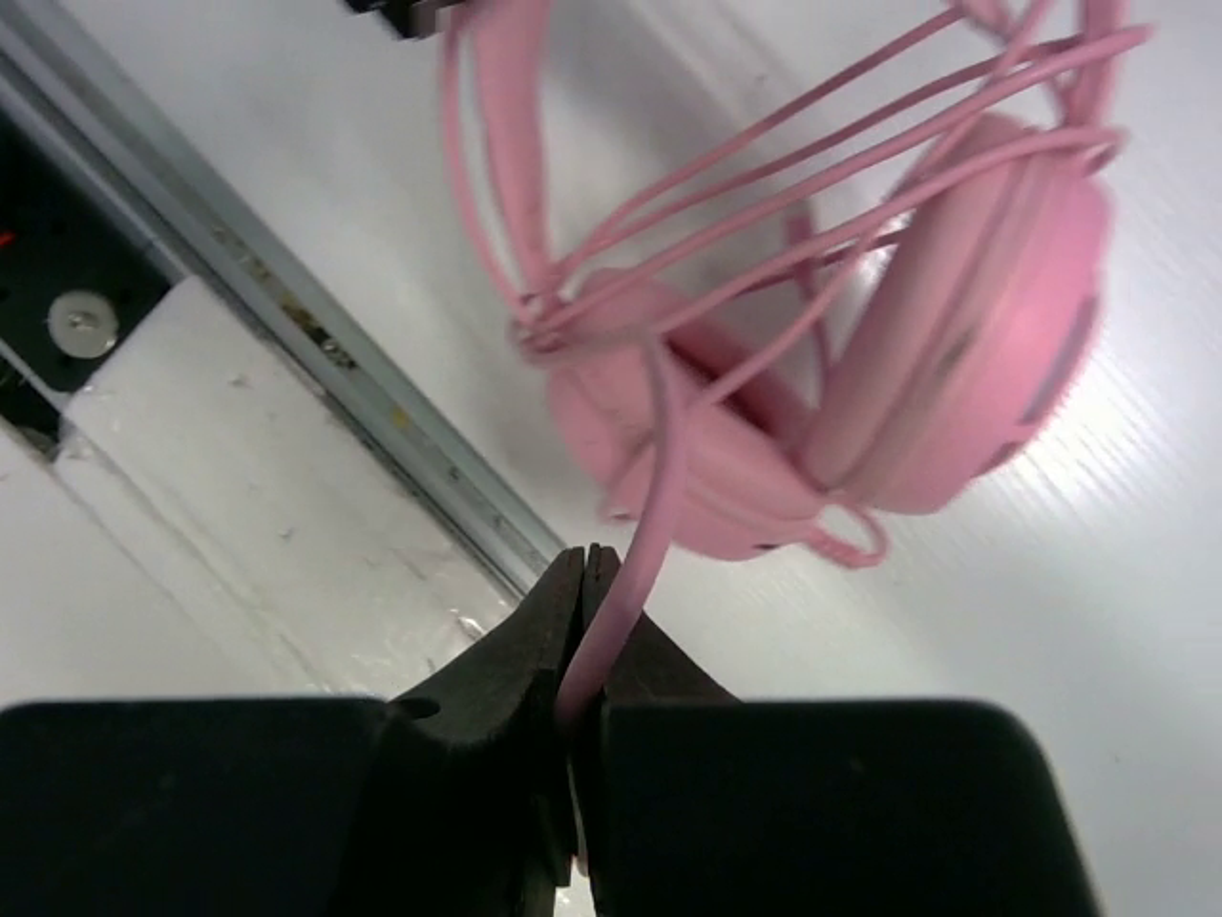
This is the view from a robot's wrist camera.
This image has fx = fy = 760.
> Which half of the photo, right or left, would you crop off to get rid of the ear cup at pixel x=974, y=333?
right
> With the origin at the ear cup and x increasing to the right in the image, is the headphones's x coordinate negative or positive?
negative
